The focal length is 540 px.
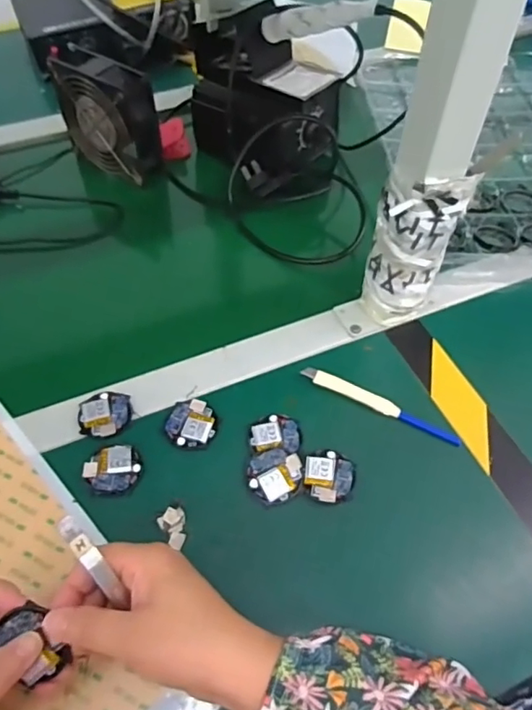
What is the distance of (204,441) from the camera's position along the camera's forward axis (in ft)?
1.440

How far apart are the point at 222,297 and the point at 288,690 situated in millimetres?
898

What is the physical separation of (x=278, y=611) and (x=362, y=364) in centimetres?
21.6

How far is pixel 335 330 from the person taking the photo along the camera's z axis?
0.514 metres

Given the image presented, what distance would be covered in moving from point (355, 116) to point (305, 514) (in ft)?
1.994

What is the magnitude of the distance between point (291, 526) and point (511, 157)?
0.551 meters

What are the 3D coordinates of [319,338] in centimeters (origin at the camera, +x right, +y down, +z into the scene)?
(5.0, -1.6, 50.7)

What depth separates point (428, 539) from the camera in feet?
1.351

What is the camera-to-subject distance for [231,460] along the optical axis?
0.431m

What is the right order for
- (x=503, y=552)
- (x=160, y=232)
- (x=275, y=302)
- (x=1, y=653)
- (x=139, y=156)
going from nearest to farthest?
(x=1, y=653), (x=503, y=552), (x=139, y=156), (x=160, y=232), (x=275, y=302)

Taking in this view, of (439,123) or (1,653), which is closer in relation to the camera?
(1,653)

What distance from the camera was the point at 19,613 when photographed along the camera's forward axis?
0.302 metres

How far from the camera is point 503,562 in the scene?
1.323ft

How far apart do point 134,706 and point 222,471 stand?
0.531ft

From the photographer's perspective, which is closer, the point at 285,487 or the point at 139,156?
the point at 285,487

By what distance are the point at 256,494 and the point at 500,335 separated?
300mm

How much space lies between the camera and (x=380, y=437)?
1.453 ft

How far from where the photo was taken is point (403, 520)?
0.417 m

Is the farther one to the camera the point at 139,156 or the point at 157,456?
the point at 139,156

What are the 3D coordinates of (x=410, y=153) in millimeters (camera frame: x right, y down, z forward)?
(104, -144, 387)

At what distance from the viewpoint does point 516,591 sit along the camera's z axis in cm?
39.3

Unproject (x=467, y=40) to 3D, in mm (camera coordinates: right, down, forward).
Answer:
(116, -181, 312)

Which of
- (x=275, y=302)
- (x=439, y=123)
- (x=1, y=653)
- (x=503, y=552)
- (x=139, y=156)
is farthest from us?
(x=275, y=302)
